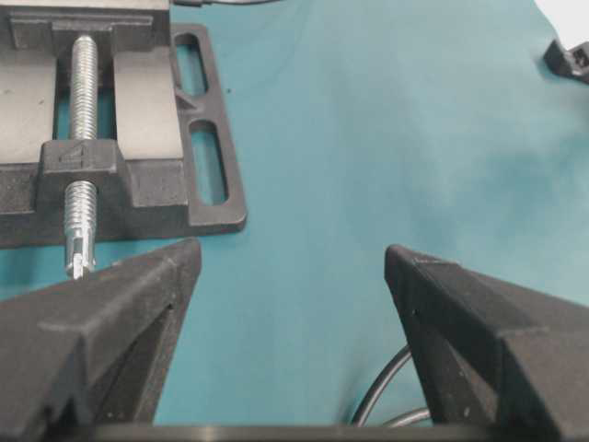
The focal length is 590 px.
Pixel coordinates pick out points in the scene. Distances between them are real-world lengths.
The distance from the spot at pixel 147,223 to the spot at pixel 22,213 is 0.060 m.
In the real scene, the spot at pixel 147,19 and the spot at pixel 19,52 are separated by 0.078 m, point to point.
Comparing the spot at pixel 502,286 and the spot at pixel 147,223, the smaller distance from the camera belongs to the spot at pixel 502,286.
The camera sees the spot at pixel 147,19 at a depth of 0.354 m.
